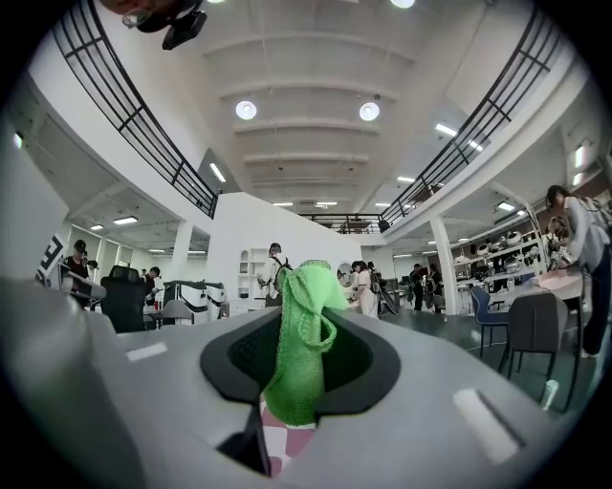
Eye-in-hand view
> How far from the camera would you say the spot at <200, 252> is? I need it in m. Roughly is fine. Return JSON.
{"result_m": 4.99}
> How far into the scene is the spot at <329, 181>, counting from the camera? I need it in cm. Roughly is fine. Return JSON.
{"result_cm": 721}
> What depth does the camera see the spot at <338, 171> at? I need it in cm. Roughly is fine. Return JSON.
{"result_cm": 655}
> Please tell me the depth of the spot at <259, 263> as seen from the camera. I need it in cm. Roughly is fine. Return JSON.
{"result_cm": 323}
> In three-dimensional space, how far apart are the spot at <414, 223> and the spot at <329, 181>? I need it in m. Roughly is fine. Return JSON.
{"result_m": 4.82}
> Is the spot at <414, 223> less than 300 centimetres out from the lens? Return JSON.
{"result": false}
